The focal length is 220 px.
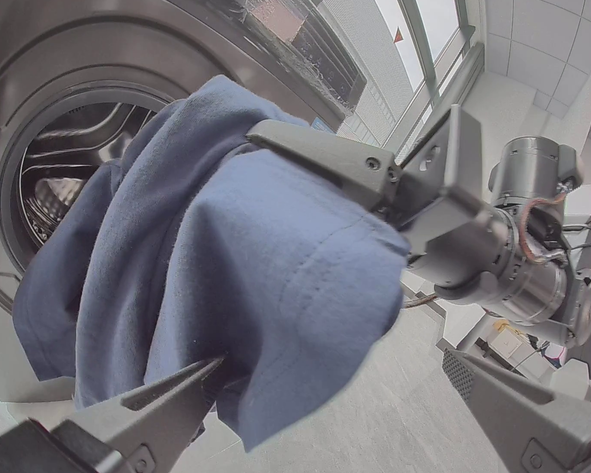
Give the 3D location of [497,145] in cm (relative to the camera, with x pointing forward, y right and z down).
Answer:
(171.9, 213.0, -103.0)

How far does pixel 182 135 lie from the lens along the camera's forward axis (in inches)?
3.57

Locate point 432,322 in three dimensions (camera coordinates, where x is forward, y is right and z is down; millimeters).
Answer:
(1882, 1340, 865)

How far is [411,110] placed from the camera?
5.731 feet

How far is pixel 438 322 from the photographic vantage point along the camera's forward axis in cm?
197.8

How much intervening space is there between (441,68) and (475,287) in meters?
2.589

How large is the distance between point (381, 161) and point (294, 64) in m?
0.269

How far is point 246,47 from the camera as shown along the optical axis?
22.1 centimetres

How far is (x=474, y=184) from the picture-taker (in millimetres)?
62

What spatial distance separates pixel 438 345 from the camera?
1438 millimetres

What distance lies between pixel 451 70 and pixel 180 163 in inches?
108.78

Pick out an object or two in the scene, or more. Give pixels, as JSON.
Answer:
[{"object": "blue garment", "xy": [265, 257]}]

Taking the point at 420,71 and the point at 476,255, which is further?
the point at 420,71

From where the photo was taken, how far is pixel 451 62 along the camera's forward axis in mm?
1534

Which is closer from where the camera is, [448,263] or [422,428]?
[448,263]

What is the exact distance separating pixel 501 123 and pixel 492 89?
47.9 centimetres

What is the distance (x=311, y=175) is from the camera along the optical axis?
3.60 inches

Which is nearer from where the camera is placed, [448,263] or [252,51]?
[448,263]
